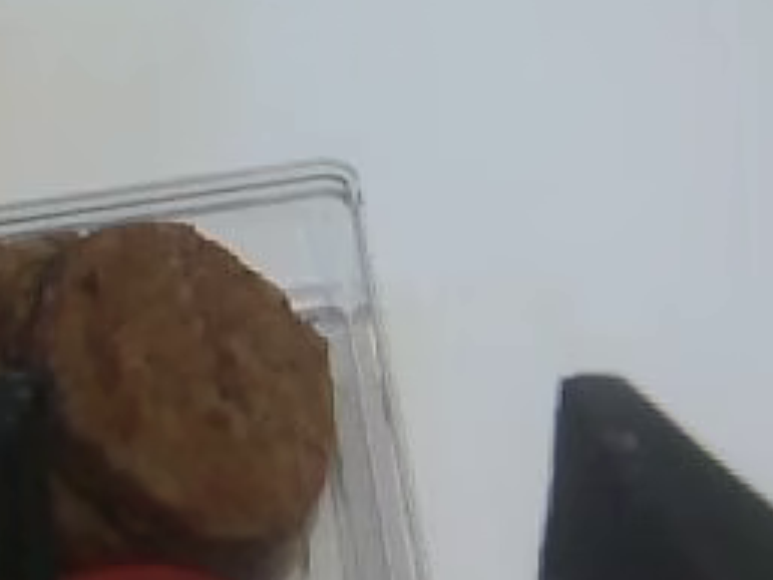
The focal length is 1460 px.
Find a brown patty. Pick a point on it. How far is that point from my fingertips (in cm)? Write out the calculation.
Where the fingertips would meet: at (297, 483), depth ~ 12.2 cm
Brown patty: at (178, 356), depth ~ 37.1 cm
Forward = object depth - fingertip depth = 37.1 - 12.2 = 24.9 cm
Right of the fingertips ~ -3.1 cm
Down from the fingertips ~ 1.9 cm
Total distance = sqrt(forward**2 + right**2 + down**2) = sqrt(24.9**2 + (-3.1)**2 + 1.9**2) = 25.2 cm
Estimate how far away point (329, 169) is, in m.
0.46
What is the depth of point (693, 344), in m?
0.41
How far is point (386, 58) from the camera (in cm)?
49.6
